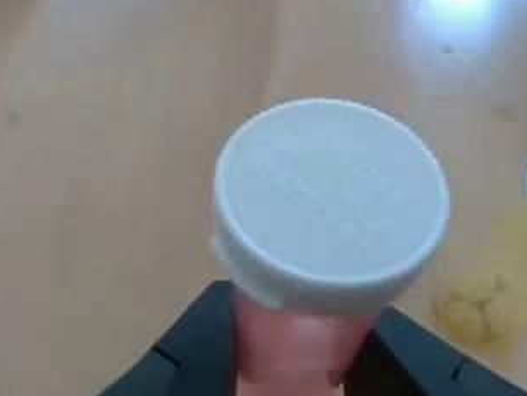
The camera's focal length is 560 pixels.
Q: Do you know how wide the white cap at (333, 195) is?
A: approx. 2.9 cm
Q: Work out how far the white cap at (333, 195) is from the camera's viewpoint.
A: approx. 7.0 cm
